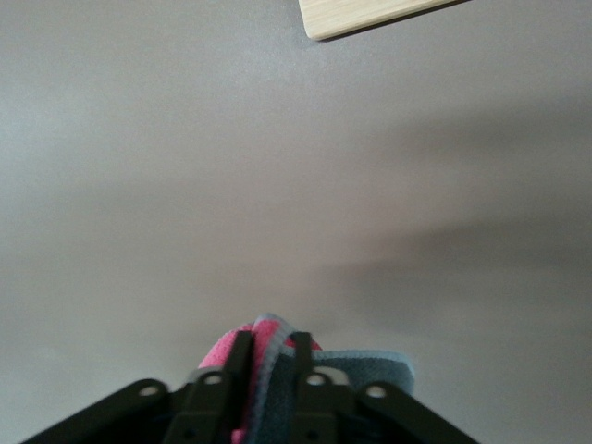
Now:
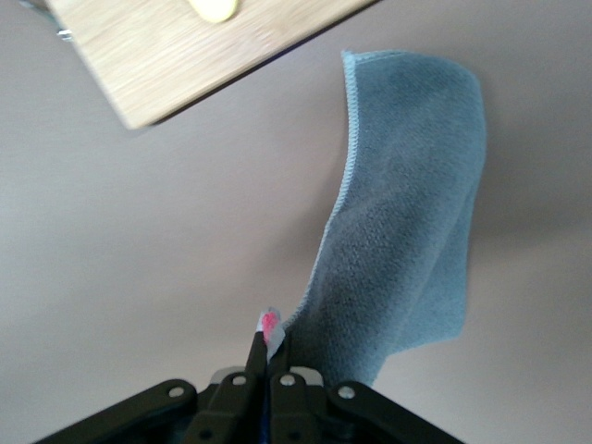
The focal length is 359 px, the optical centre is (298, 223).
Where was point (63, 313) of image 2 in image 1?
[176, 197]
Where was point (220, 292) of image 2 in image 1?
[325, 213]
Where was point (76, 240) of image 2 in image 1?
[213, 131]
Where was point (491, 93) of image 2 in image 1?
out of view
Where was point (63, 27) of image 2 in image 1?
out of view
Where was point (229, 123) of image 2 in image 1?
[394, 55]
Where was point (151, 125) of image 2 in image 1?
[322, 40]
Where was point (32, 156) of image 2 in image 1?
[204, 45]
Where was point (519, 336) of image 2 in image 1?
out of view
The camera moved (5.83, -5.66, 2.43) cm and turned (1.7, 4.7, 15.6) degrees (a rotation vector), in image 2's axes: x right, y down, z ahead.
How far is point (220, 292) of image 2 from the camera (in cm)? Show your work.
Same point in image 1: (325, 213)
Lens distortion: small
Corrected for the turn = (325, 213) rotated by (-1.7, -4.7, -15.6) degrees = (294, 221)
Shift in x = 294 - 220 = 74 px
Pixels from centre = 294 - 298 = -4 px
Depth = (focal length * move right - pixels from centre * move ahead) / shift = (359 * 5.83 - (-4) * 2.43) / 74 = (2092.97 - (-9.72)) / 74 = 2102.69 / 74 = 28.4 cm
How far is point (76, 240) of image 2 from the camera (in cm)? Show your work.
Same point in image 1: (213, 131)
Lens distortion: small
Corrected for the turn = (213, 131) rotated by (-1.7, -4.7, -15.6) degrees = (161, 171)
Shift in x = 161 - 76 = 85 px
Pixels from centre = 161 - 298 = -137 px
Depth = (focal length * move right - pixels from centre * move ahead) / shift = (359 * 5.83 - (-137) * 2.43) / 85 = (2092.97 - (-332.91)) / 85 = 2425.88 / 85 = 28.5 cm
